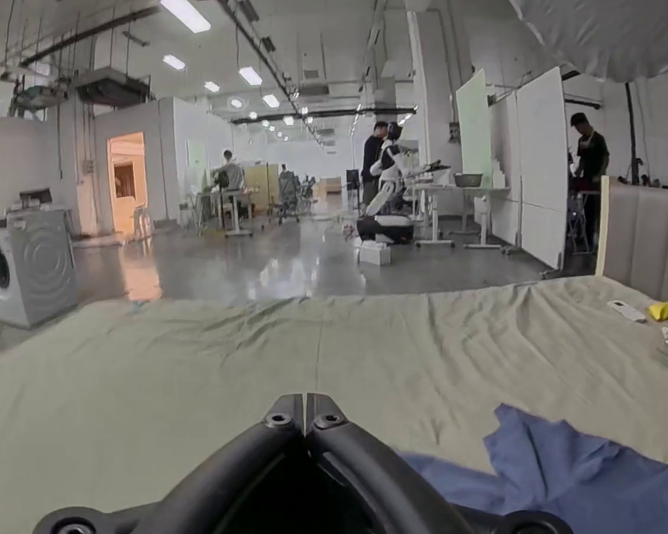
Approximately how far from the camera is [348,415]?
0.501 meters

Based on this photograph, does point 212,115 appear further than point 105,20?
Yes

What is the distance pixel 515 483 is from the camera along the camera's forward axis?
0.332 metres

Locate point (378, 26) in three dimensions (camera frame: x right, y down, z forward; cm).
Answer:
(102.5, -486.0, 563.3)

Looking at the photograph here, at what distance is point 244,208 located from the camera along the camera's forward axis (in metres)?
6.305

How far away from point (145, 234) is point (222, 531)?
22.141 ft

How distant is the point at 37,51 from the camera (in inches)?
147.58

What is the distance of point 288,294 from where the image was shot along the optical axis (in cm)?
261.3

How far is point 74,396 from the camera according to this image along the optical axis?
1.582ft

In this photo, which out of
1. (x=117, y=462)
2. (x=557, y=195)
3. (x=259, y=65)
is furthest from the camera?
(x=259, y=65)

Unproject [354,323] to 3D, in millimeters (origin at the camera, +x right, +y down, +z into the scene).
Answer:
(54, 144, 843)

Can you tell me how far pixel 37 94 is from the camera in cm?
428.0

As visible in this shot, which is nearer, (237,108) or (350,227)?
(350,227)

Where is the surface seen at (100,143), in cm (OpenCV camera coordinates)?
(-512.2, -271.2, 582.1)

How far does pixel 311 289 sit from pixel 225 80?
6347 millimetres

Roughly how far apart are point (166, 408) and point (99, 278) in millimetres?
3676

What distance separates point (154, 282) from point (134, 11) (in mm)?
4389

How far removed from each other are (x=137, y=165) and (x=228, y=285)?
17.263 ft

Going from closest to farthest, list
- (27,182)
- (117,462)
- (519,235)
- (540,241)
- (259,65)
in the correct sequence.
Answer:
1. (117,462)
2. (540,241)
3. (519,235)
4. (27,182)
5. (259,65)

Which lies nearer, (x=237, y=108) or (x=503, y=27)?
(x=503, y=27)

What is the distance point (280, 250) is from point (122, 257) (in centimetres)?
245.4

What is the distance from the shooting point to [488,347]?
0.679 metres

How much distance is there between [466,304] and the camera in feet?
3.020
